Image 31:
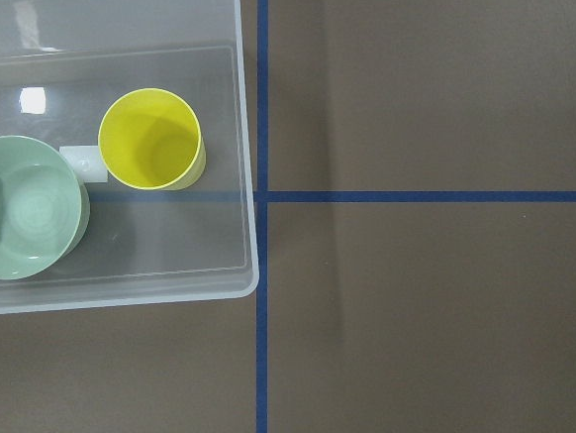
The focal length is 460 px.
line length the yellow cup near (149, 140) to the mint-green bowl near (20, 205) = 5 inches
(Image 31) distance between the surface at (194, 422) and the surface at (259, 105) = 12 inches
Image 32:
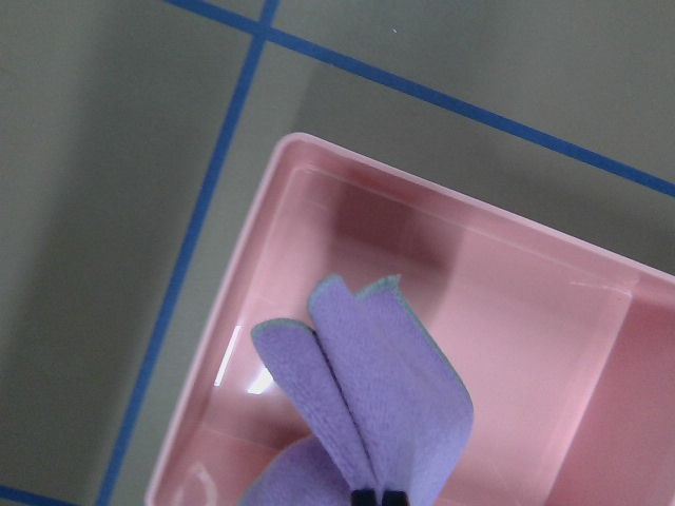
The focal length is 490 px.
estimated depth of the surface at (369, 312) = 9 inches
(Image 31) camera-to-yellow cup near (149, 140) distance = 16 inches
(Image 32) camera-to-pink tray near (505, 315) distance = 16 inches
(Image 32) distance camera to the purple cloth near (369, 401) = 8 inches
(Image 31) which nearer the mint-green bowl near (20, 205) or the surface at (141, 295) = the surface at (141, 295)
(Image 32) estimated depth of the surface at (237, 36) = 14 inches
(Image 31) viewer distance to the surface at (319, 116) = 17 inches
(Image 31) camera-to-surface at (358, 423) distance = 16 inches
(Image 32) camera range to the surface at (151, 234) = 15 inches
